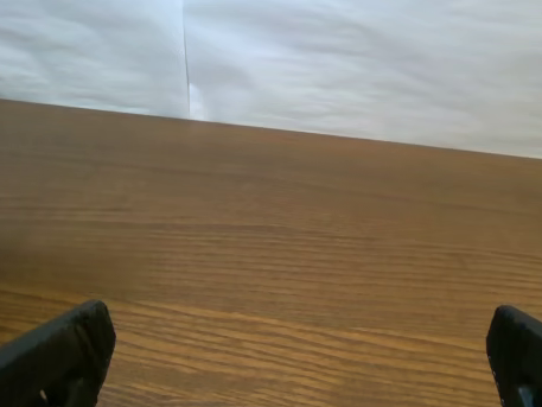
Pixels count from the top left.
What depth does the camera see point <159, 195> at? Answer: ~461 mm
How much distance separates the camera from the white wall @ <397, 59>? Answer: ~550 mm
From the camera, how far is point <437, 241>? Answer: ~404 mm
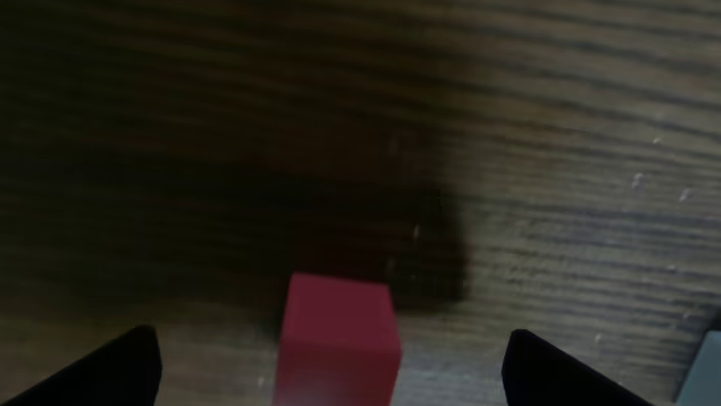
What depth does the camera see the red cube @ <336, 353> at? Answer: ~90 mm
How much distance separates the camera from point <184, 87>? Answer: ~96 mm
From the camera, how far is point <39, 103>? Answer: ~95 mm
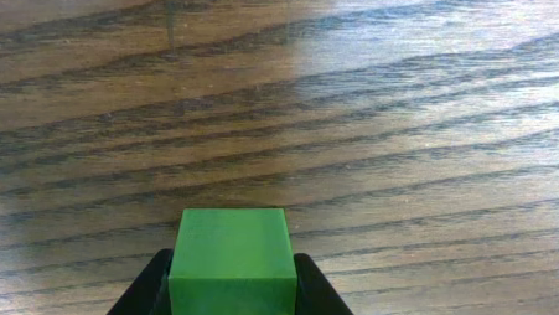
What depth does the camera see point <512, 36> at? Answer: ~97 mm
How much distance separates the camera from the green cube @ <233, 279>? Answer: ~82 mm
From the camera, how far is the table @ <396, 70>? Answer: ~96 mm
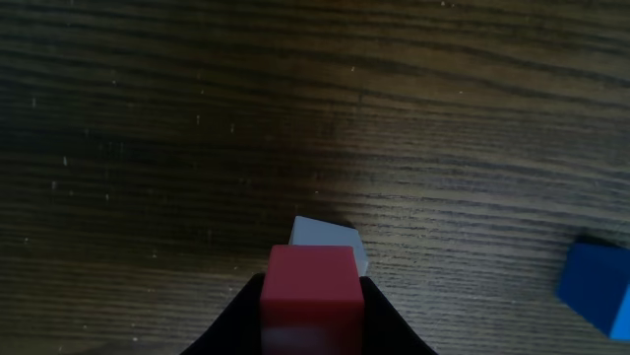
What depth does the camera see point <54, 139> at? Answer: ~120 mm
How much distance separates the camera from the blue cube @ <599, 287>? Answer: ~120 mm
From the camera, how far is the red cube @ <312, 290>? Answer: ~81 mm
